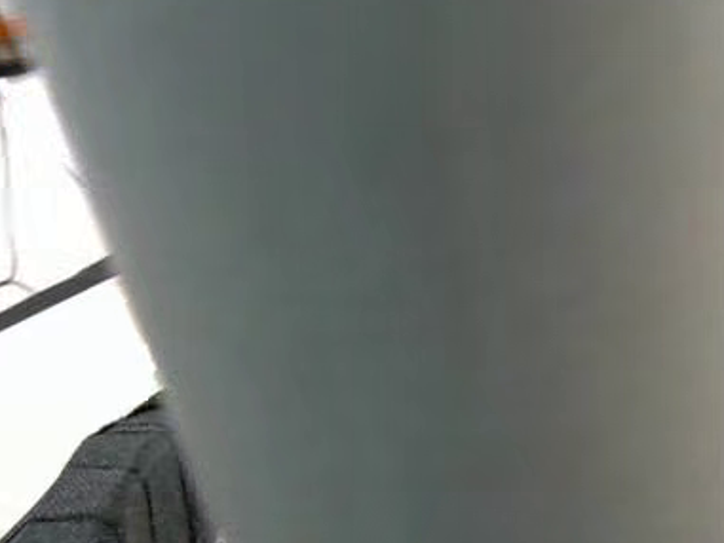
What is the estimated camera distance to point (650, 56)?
0.044 meters

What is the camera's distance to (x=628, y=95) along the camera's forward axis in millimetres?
44

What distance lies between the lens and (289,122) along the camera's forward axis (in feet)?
0.138

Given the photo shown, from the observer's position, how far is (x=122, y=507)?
72 mm

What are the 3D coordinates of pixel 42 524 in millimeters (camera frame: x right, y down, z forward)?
(-29, 23, 71)

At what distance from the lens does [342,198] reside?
0.043 m

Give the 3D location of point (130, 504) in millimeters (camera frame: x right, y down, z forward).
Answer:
(-22, 22, 73)

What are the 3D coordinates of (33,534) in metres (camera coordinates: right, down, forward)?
(-0.029, 0.024, 0.070)

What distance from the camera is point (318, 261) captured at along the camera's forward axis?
0.045 m

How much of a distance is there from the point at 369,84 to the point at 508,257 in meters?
0.013

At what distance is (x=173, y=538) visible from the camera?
7.8cm

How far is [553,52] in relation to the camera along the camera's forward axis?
42 millimetres

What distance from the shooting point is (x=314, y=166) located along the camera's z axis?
43mm

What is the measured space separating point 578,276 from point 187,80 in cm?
2.5

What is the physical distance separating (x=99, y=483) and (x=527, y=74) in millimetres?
58
